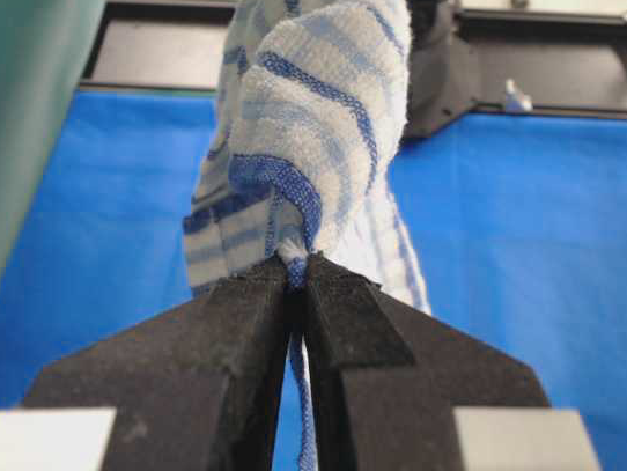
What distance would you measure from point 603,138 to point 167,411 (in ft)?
2.615

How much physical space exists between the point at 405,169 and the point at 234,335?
2.244 ft

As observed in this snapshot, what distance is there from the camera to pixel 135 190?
29.99 inches

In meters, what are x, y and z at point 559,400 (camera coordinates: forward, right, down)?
(0.611, 0.203, 0.136)

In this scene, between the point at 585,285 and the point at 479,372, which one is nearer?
the point at 479,372

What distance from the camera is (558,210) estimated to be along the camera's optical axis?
74.7 centimetres

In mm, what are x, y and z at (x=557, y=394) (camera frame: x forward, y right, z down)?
(615, 202, 132)

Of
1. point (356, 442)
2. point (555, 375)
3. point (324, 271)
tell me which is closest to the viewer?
point (356, 442)

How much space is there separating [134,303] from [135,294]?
0.010 m

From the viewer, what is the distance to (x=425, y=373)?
92 millimetres

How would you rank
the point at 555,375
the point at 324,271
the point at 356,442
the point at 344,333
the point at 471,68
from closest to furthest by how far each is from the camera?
the point at 356,442, the point at 344,333, the point at 324,271, the point at 555,375, the point at 471,68

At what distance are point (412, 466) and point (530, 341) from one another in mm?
605

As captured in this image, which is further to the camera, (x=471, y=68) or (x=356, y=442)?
(x=471, y=68)

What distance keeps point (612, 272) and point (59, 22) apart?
0.628 metres

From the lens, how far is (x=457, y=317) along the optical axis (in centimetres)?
66.5

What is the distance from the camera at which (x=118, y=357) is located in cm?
9.5

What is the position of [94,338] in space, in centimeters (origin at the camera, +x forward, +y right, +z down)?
(64.7, -19.5, 9.1)

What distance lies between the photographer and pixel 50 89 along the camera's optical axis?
0.783 m

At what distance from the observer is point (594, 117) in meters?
0.812

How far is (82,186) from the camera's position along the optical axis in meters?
0.765

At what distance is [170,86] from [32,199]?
8.00 inches

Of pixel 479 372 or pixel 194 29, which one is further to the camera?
pixel 194 29

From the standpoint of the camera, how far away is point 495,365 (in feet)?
0.302
